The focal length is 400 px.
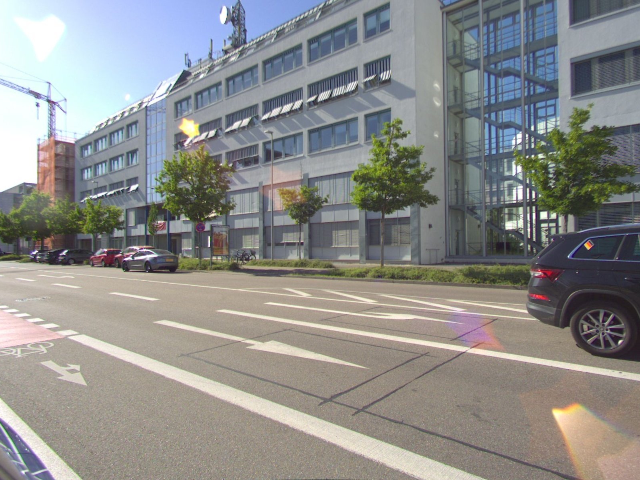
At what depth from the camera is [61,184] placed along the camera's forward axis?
68590 millimetres

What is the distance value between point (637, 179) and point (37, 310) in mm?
23531

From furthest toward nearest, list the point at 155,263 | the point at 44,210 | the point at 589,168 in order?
1. the point at 44,210
2. the point at 155,263
3. the point at 589,168

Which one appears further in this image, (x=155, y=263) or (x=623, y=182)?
(x=155, y=263)

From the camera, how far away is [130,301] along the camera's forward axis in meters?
11.4

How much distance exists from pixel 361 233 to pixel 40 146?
71.3 meters

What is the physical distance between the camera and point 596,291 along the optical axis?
499 cm

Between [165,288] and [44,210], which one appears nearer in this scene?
[165,288]

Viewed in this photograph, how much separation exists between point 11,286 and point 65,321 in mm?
11579

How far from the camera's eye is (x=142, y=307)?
33.1ft

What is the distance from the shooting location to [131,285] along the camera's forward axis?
1617 centimetres

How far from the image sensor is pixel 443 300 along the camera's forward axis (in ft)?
34.0

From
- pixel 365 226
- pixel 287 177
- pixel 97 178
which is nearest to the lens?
pixel 365 226

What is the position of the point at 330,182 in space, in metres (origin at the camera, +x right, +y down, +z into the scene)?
(0.76, -4.23, 30.07)

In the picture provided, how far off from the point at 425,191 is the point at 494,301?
703cm

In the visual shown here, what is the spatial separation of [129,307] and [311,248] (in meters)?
21.8

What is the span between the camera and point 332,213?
2995 centimetres

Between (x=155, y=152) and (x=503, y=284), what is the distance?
44.2 metres

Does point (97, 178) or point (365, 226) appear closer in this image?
point (365, 226)

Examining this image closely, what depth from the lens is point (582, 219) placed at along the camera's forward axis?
1981cm

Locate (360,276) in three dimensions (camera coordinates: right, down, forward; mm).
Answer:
(1881, 1645, 18366)

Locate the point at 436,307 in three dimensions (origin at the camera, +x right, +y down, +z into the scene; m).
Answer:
(2.64, 1.48, 8.99)

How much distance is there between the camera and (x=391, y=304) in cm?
968
